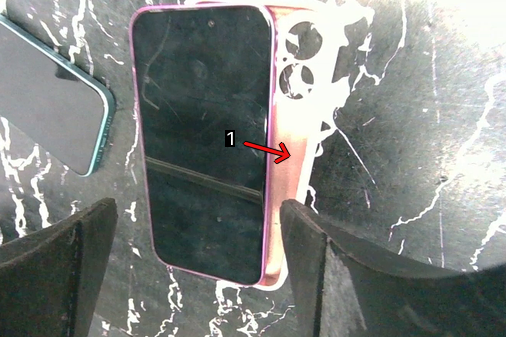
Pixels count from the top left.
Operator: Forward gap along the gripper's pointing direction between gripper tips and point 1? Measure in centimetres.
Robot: 3.0
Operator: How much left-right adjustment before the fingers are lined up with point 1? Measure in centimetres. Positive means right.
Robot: 4.5
